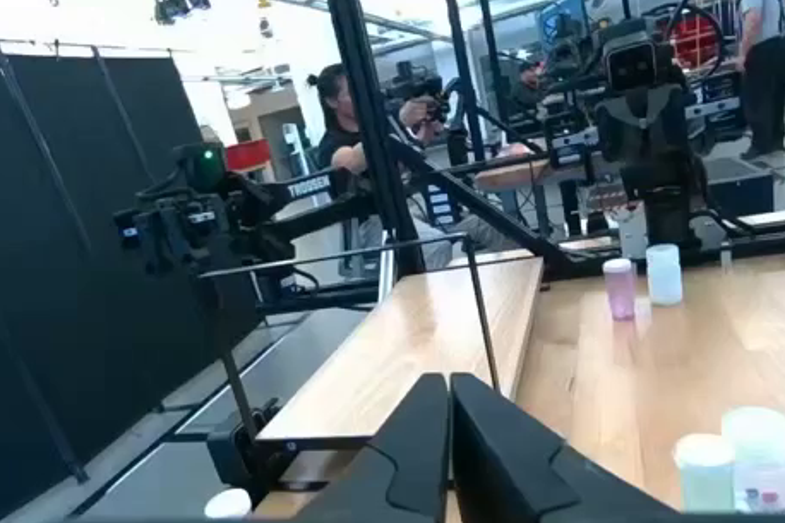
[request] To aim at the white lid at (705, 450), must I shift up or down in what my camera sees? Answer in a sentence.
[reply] Judging by the wrist camera, the tool tip reaches alignment with the white lid at (705, 450) by moving down.
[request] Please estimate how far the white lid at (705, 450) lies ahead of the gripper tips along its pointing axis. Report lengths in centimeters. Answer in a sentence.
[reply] To be level with the white lid at (705, 450), the gripper must still advance 13.8cm.
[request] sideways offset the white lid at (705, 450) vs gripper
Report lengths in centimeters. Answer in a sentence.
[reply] In the left-right direction, the white lid at (705, 450) is displaced from the claw by 14.0cm right.
